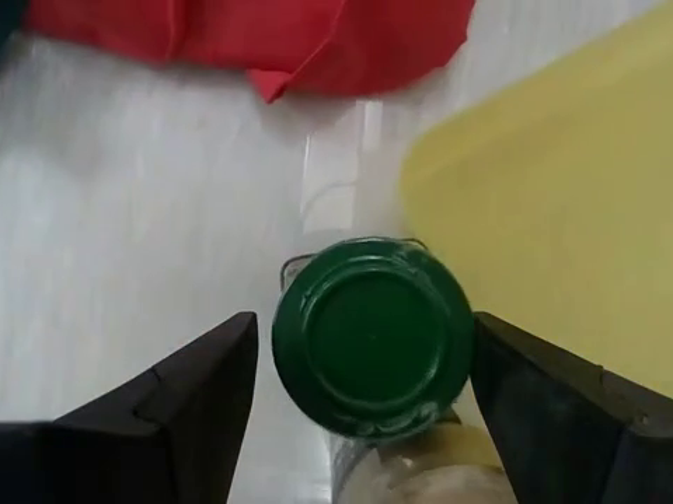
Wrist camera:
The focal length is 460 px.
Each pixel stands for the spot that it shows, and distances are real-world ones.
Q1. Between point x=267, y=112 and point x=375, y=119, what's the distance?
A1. From point x=267, y=112 to point x=375, y=119 it is 1.9 inches.

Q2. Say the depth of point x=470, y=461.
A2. The distance from the camera to point x=470, y=461 is 3.9 inches.

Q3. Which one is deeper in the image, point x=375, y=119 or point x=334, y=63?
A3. Comparing point x=375, y=119 and point x=334, y=63, the more distant object is point x=375, y=119.

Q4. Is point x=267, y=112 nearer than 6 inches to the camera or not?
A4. no

